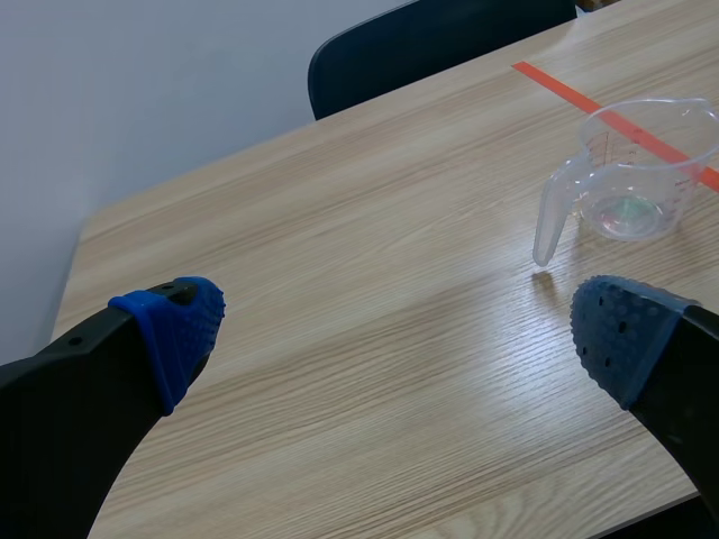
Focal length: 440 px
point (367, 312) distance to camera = 39.9 centimetres.
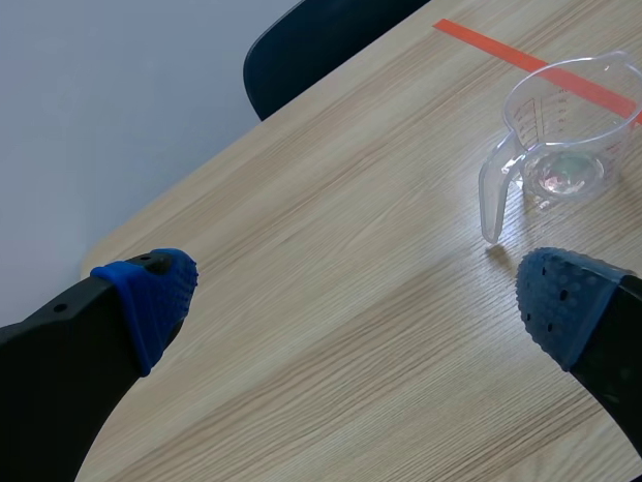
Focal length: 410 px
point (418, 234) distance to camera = 40.7 centimetres.
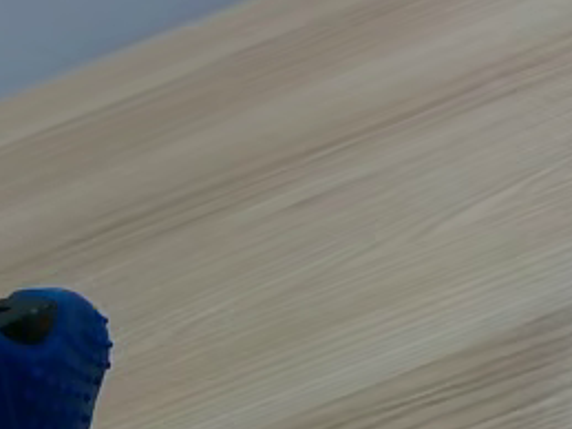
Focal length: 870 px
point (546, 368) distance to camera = 36.1 centimetres.
